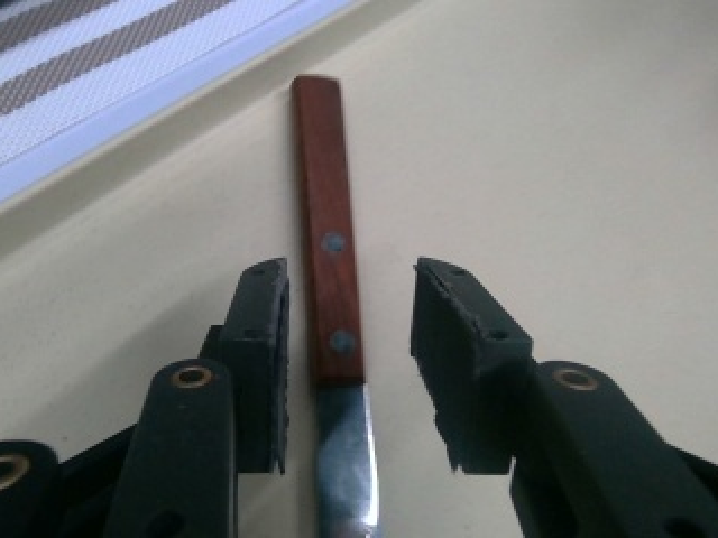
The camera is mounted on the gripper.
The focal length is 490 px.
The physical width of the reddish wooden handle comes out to 13 millimeters.
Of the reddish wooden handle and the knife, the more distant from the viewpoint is the reddish wooden handle.
